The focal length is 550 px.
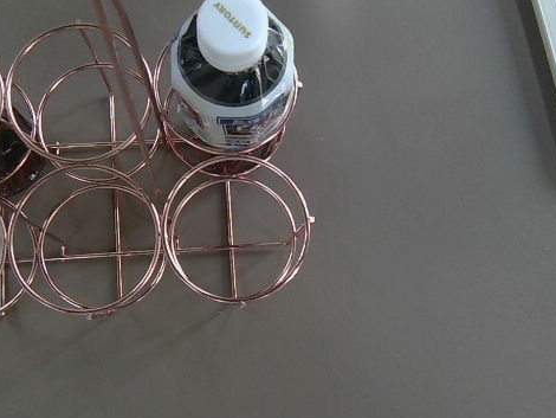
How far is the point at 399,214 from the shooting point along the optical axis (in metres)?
0.449

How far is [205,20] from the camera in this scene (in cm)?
23.0

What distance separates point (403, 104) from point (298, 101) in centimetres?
8.7

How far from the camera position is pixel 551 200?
465mm

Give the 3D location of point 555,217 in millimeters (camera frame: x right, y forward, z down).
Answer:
(225, 463, 7)

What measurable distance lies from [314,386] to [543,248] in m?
0.216

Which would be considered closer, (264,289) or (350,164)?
(264,289)

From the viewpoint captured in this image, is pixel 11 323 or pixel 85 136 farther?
pixel 85 136

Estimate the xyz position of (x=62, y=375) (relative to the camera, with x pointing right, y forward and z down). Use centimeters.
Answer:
(-16.1, 39.7, 12.4)

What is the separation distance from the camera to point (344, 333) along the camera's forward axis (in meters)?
0.427

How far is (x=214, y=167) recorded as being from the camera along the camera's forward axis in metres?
0.387

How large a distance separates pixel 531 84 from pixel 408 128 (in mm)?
114

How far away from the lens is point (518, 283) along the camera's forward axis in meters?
0.450

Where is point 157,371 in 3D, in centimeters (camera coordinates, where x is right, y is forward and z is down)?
(-9.0, 40.5, 12.2)

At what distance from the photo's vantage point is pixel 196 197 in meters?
0.432

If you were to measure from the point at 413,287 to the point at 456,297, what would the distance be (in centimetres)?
3.5

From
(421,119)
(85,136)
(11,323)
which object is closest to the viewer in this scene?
(11,323)

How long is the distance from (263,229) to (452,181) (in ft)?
0.523

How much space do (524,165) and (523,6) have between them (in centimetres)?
14.0

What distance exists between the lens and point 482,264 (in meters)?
0.449

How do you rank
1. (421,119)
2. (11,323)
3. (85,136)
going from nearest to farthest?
1. (11,323)
2. (85,136)
3. (421,119)

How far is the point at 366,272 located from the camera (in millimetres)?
437

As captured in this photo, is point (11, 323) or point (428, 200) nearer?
point (11, 323)
